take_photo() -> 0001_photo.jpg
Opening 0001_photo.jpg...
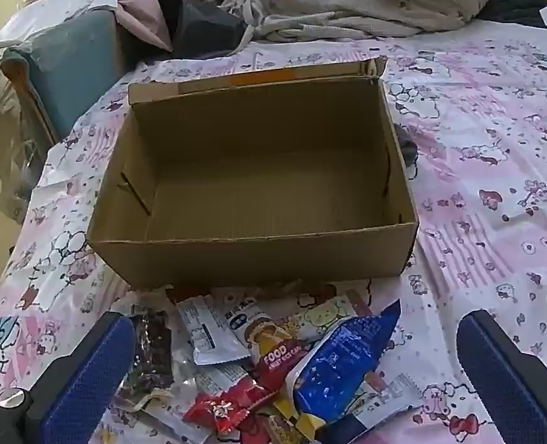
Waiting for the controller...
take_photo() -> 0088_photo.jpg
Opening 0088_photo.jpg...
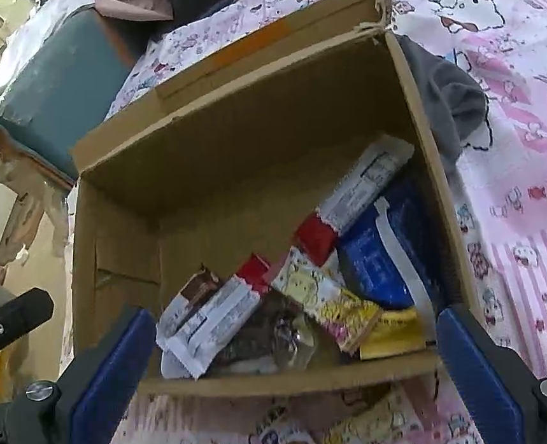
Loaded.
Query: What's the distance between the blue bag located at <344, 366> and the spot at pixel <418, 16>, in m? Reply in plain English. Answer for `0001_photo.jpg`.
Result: They're about 1.079 meters apart.
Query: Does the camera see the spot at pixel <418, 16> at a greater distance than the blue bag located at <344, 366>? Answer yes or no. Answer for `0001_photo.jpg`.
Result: yes
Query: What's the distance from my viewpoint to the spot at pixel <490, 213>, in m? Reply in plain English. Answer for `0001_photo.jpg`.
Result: The spot at pixel <490, 213> sits about 0.384 meters away.
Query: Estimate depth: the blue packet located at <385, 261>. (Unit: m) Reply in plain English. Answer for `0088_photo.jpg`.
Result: It's roughly 0.235 meters from the lens.
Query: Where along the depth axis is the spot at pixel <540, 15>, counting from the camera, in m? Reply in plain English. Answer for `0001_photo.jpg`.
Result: Estimated at 0.952 meters.
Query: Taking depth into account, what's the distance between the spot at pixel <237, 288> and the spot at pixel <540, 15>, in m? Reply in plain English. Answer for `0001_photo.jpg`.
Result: That's roughly 1.322 meters.
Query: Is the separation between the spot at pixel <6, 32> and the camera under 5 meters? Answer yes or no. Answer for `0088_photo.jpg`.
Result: yes
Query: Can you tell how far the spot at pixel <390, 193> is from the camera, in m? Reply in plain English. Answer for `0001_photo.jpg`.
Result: The depth is 0.367 meters.
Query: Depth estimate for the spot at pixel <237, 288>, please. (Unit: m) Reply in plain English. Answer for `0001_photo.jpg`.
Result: Somewhere near 0.371 meters.
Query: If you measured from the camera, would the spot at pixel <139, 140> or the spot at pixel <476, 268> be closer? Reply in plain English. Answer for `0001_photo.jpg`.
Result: The spot at pixel <476, 268> is the nearer one.
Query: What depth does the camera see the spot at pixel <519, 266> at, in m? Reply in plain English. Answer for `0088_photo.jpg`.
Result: Looks like 0.220 meters.
